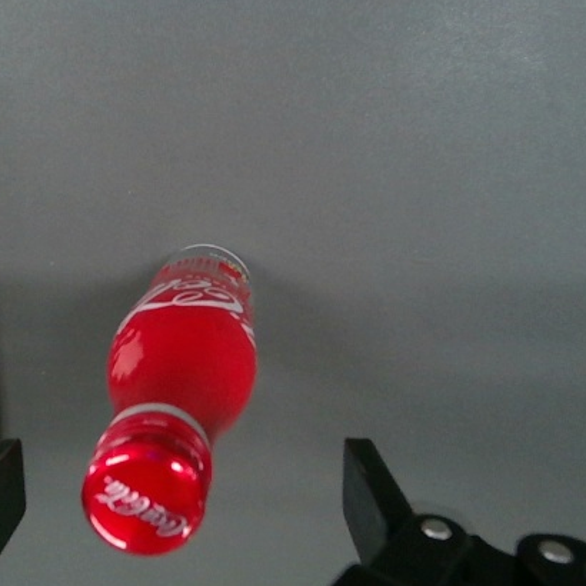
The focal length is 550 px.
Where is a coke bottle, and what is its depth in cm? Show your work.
Position in the image: (182, 363)
Edges: (107, 378), (233, 420)
Size in the image = √((233 - 107)² + (420 - 378)²) = 133 px
Real size ≈ 4.3 cm
Depth = focal length · real size / size in the image = 550 · 4.3 / 133 = 17.8 cm
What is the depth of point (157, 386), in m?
0.158
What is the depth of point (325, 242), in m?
0.293
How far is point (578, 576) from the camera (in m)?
0.082
